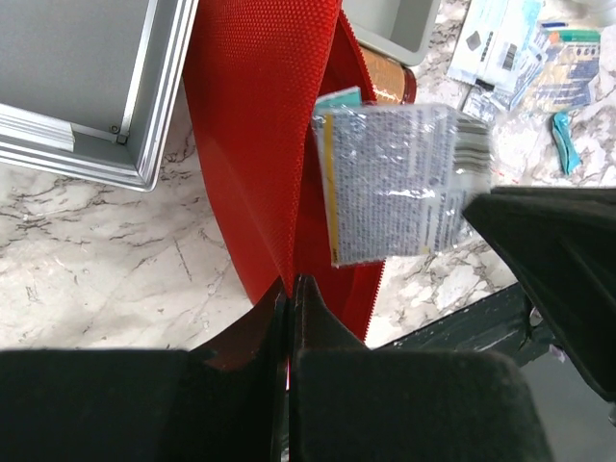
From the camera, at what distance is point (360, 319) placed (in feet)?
0.57

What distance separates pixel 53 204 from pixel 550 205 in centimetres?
23.2

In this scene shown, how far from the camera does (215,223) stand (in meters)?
0.24

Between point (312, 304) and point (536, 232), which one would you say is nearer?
point (312, 304)

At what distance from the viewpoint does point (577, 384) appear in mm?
567

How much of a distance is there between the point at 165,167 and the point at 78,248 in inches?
2.63

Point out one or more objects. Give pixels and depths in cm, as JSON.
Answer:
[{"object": "red pouch", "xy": [260, 144], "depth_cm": 11.8}]

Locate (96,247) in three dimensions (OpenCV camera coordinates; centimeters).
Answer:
(-12.4, 0.7, 21.7)

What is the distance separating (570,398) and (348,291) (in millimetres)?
594

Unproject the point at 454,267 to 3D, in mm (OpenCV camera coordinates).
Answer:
(139, 30, 365)

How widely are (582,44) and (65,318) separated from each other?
45.7 cm

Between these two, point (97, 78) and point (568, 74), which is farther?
point (568, 74)

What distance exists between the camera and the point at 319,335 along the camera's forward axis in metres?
0.09

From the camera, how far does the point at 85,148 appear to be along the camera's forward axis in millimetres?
106

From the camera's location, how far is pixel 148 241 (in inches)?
9.01

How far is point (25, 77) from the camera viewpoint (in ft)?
0.59

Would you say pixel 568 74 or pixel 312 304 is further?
pixel 568 74

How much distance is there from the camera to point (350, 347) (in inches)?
3.07
